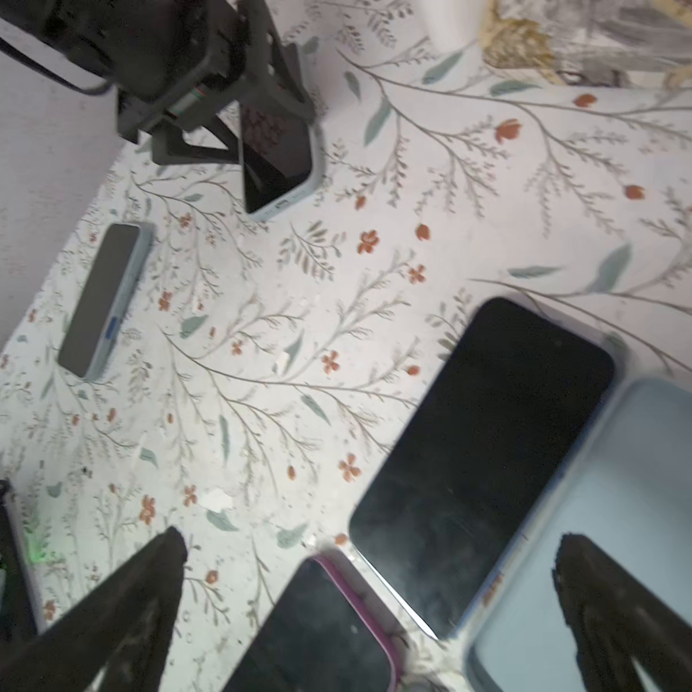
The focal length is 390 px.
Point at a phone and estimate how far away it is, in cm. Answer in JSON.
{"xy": [475, 462], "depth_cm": 18.8}
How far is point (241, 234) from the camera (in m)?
0.33
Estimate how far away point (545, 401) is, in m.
0.18
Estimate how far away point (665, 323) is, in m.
0.17
